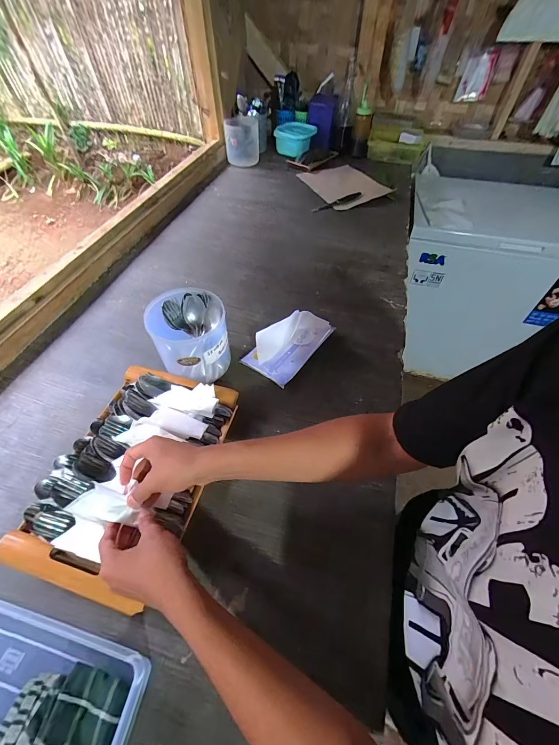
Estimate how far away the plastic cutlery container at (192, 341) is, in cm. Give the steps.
Edge pixels: (196, 288), (196, 381)
Actual span: about 18.4 cm
Apparent span = 381 - 288 = 93 px
Focal length: about 310 px
Depth = focal length * actual span / apparent span = 310 * 18.4 / 93 = 61.3 cm
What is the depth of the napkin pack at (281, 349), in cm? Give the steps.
Edge pixels: (311, 312), (259, 373)
Actual span: about 16.9 cm
Apparent span = sqrt((311 - 259)^2 + (373 - 312)^2) = 80 px
Depth = focal length * actual span / apparent span = 310 * 16.9 / 80 = 65.5 cm
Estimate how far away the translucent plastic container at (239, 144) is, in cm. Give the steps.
Edge pixels: (240, 115), (242, 168)
Actual span: about 22.5 cm
Apparent span = sqrt((242 - 240)^2 + (168 - 115)^2) = 53 px
Depth = focal length * actual span / apparent span = 310 * 22.5 / 53 = 131.6 cm
